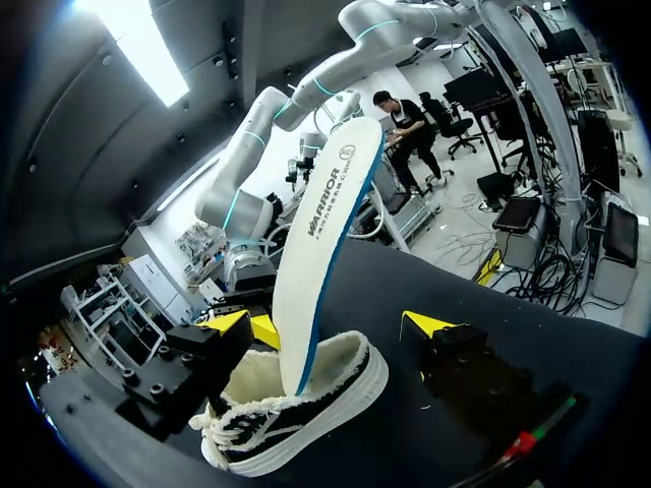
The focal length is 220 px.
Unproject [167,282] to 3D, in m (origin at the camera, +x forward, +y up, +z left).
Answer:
(3.497, -0.898, 3.328)

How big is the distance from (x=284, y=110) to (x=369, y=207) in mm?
1734

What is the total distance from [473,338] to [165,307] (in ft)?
14.343

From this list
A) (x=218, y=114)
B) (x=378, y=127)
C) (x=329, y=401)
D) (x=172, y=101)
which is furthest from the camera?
(x=218, y=114)

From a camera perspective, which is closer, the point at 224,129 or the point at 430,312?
the point at 430,312

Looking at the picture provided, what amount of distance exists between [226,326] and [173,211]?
5.138 m

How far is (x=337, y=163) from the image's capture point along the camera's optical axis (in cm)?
14.5

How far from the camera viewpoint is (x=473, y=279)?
101.6 cm

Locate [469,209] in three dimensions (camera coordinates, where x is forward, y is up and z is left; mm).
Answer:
(1567, 253, -1234)

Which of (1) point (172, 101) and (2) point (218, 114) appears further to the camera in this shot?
(2) point (218, 114)

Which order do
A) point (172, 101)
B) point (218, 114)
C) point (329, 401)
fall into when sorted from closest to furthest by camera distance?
point (329, 401), point (172, 101), point (218, 114)

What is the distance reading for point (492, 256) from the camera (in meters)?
0.995

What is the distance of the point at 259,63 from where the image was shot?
9.678 ft

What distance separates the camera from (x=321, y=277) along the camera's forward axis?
0.416 feet

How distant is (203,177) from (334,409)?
505.3cm

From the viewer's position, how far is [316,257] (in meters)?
0.137

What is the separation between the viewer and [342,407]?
0.153m

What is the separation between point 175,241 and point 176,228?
0.975 ft

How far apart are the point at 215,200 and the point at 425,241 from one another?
166.0cm

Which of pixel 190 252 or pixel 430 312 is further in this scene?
pixel 190 252

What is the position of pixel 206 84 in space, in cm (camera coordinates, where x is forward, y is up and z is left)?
(250.6, 261.3, 204.1)

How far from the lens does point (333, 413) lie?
0.151 metres

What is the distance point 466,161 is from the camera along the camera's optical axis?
2.395 meters
